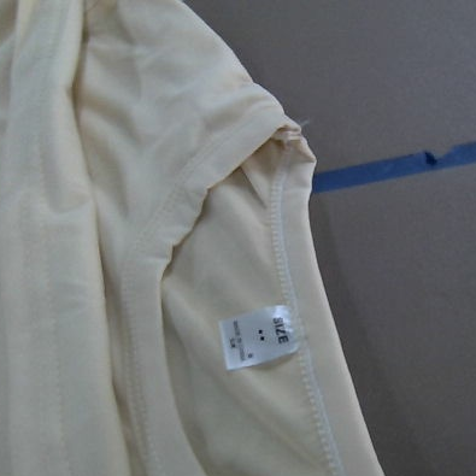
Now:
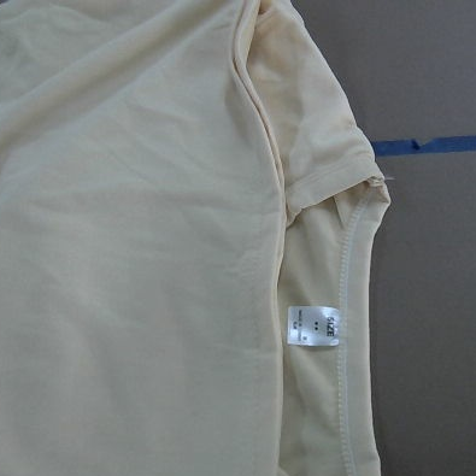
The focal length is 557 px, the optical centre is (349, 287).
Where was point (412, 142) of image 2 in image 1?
[425, 155]
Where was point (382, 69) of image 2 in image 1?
[367, 65]
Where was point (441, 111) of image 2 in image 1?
[457, 109]
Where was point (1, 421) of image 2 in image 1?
out of view
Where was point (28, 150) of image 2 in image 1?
out of view
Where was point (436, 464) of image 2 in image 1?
out of view
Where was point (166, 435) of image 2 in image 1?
out of view
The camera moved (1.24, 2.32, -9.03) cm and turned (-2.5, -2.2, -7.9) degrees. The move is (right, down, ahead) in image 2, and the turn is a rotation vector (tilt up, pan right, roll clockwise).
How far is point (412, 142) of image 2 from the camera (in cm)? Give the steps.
In image 1: (425, 155)
Lens distortion: small
With the camera's turn undone = (425, 155) rotated by (2.5, 2.2, 7.9) degrees = (467, 142)
Shift in x = 467 − 412 = 55 px
Pixels from centre = 467 − 349 = 118 px
Depth = (focal length × move right − pixels from centre × move ahead) / shift = (557 × 1.24 − 118 × (-9.03)) / 55 = (690.68 − (-1065.54)) / 55 = 1756.22 / 55 = 31.9 cm
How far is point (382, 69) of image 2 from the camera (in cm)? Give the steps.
In image 1: (367, 65)
Lens distortion: small
With the camera's turn undone = (367, 65) rotated by (2.5, 2.2, 7.9) degrees = (422, 42)
Shift in x = 422 − 382 = 40 px
Pixels from centre = 422 − 349 = 73 px
Depth = (focal length × move right − pixels from centre × move ahead) / shift = (557 × 1.24 − 73 × (-9.03)) / 40 = (690.68 − (-659.19)) / 40 = 1349.87 / 40 = 33.7 cm
